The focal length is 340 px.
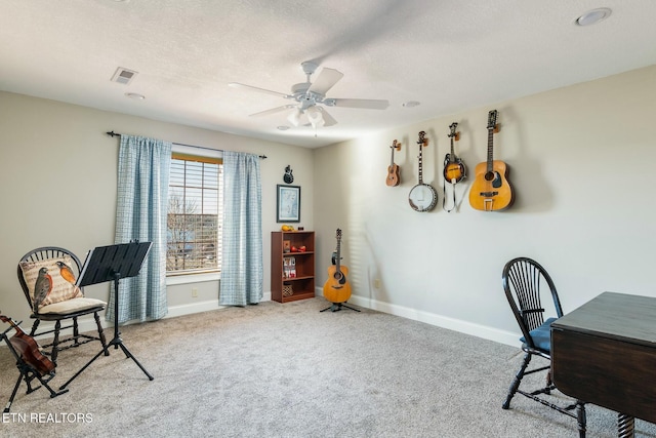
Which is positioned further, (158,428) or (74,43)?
(74,43)

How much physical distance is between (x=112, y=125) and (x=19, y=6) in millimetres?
1999

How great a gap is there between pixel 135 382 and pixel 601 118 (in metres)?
4.17

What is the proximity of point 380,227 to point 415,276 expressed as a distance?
80 cm

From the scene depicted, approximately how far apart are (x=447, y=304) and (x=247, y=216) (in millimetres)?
2827

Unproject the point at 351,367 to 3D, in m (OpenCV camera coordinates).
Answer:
(0.18, 1.19, 2.70)

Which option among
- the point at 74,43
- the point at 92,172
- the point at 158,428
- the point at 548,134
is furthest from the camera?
the point at 92,172

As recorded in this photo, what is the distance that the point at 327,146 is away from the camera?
534 centimetres

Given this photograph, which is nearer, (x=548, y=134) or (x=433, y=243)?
(x=548, y=134)

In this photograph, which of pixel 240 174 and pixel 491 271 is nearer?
pixel 491 271

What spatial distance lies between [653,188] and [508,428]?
2123 mm

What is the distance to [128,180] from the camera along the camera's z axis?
3.78m

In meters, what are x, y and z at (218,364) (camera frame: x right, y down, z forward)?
(-0.89, 1.19, 2.75)

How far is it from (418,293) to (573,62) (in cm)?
269

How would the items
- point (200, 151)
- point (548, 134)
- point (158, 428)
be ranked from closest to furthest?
1. point (158, 428)
2. point (548, 134)
3. point (200, 151)

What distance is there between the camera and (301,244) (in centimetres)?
534

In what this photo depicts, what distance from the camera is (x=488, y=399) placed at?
87.4 inches

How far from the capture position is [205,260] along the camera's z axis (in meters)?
4.56

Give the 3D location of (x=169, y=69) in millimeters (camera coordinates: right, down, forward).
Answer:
(-1263, -1193, 2693)

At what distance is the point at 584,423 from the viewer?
1667 mm

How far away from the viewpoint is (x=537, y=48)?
2.32 m

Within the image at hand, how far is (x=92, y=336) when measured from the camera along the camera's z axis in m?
3.24

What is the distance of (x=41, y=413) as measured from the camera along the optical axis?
204cm
